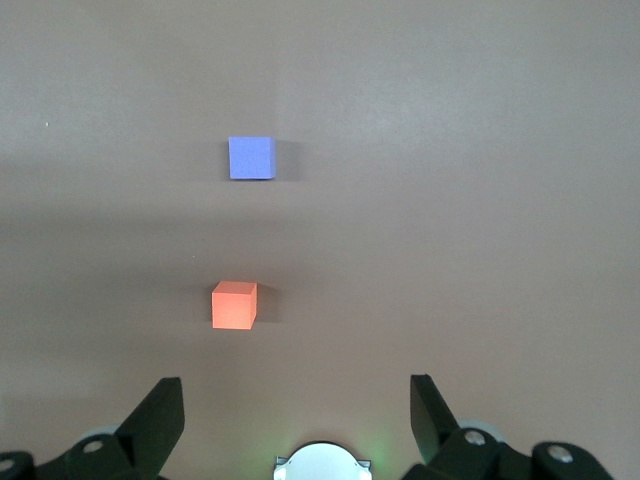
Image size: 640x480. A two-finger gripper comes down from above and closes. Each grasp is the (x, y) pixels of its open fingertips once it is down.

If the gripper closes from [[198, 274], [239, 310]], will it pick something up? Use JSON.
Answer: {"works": false, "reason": "finger_hits_object"}

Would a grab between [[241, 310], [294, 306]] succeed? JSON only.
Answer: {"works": false, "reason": "finger_hits_object"}

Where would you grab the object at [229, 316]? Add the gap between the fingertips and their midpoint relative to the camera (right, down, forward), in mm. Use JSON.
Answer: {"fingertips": [[210, 303], [262, 301]], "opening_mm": 88, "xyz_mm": [-143, 102, 642]}

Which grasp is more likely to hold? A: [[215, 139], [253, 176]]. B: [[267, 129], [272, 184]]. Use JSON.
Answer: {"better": "B", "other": "finger_hits_object"}

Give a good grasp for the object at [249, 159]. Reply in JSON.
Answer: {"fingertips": [[251, 132], [256, 182]]}

